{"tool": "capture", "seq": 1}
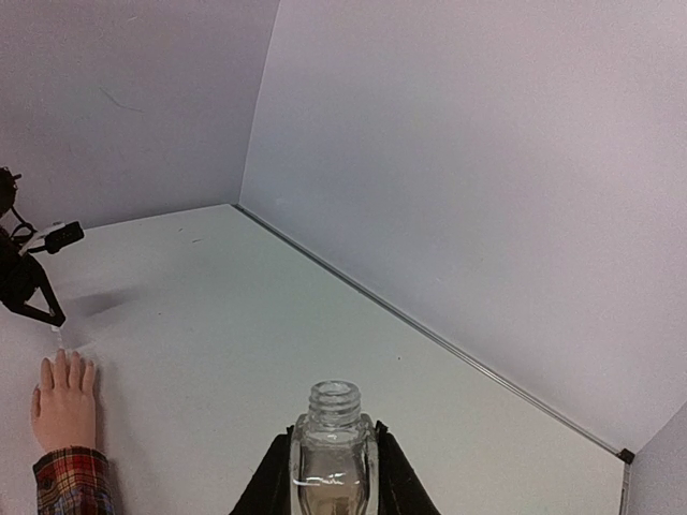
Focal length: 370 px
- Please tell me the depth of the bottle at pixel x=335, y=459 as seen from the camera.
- 7.5 cm
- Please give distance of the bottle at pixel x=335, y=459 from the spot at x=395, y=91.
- 70.5 cm
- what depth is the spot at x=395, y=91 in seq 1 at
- 66.4 cm
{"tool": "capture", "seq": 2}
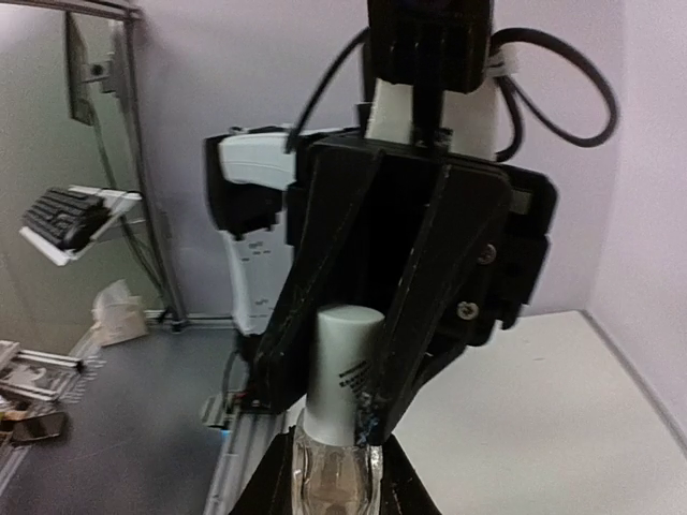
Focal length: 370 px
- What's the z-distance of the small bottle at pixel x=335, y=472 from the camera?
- 7.1 cm
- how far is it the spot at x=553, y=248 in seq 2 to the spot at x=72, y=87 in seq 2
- 106.2 cm
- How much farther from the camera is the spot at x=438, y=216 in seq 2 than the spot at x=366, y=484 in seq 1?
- 2.5 cm
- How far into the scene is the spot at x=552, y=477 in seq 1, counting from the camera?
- 41.6 cm
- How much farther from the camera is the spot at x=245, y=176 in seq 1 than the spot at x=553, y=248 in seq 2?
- 24.6 cm
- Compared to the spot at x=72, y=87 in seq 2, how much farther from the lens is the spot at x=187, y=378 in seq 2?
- 19.7 cm
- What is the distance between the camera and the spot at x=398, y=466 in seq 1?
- 7.3 cm
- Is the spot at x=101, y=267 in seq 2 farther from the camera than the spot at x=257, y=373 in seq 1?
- yes
